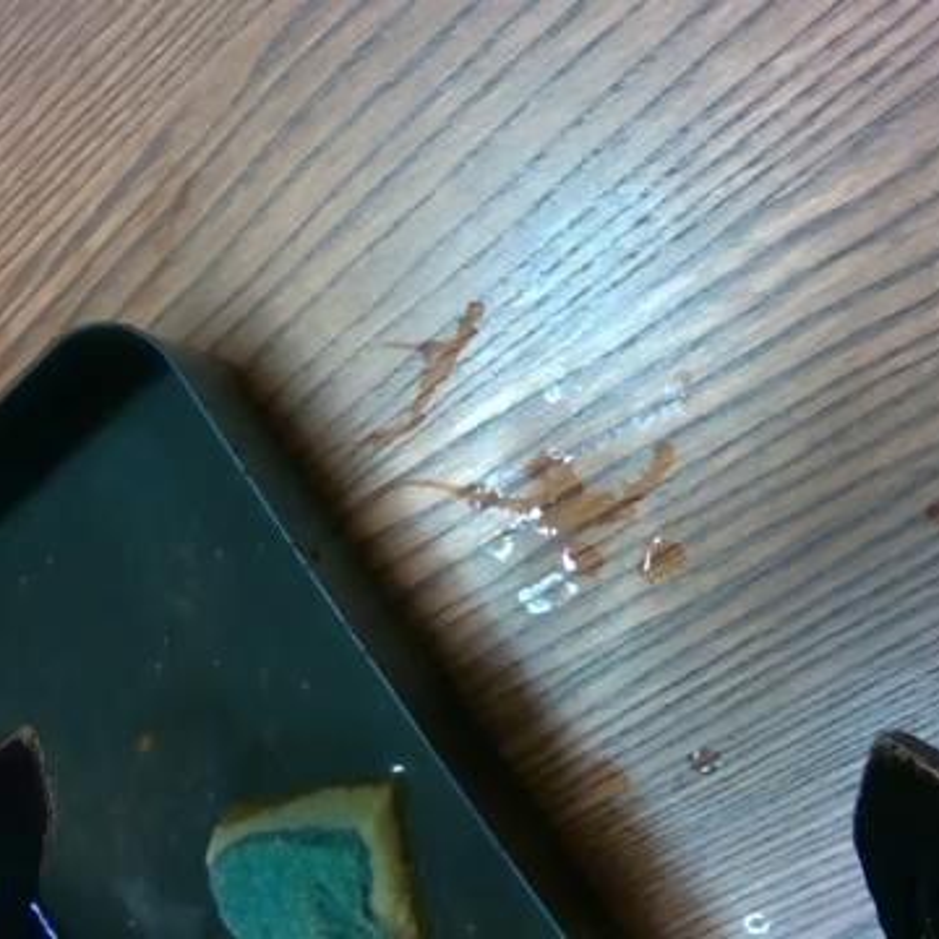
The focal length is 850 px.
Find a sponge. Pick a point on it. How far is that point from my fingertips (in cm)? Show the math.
Where the fingertips would meet: pixel (447, 776), depth ≈ 9.5 cm
Sponge: pixel (314, 862), depth ≈ 22.4 cm
Ahead = object depth - fingertip depth = 22.4 - 9.5 = 12.9 cm
Right of the fingertips ≈ -3.6 cm
Down from the fingertips ≈ 7.1 cm
Straight-line distance = √(ahead² + right² + down²) = √(12.9² + (-3.6)² + 7.1²) = 15.2 cm
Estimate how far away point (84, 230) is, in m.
0.26
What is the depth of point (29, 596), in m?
0.27
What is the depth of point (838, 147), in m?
0.20
